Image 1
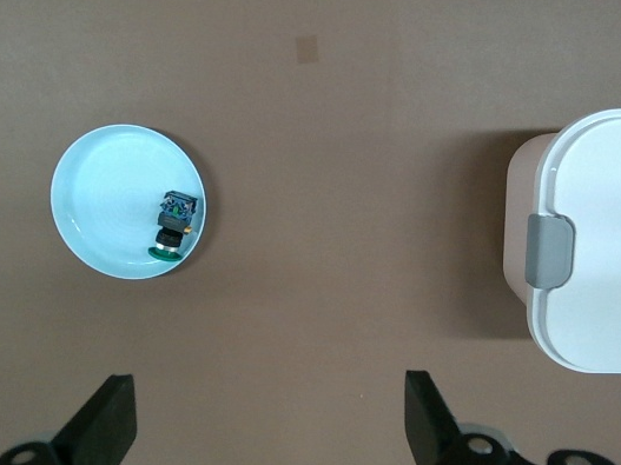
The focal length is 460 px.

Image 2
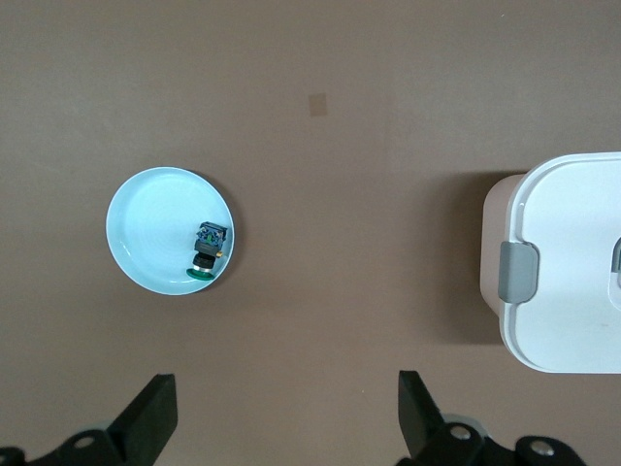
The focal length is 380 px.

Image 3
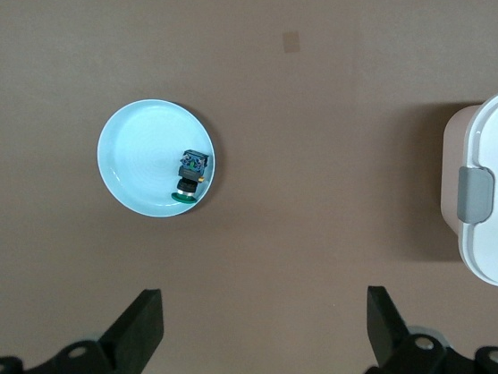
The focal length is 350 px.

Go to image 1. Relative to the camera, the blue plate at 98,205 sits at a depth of 55.4 cm.
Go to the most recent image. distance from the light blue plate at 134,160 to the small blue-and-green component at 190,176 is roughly 10.6 cm
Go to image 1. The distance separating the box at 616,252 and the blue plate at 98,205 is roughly 54.6 cm.
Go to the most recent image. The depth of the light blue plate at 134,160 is 55.4 cm.
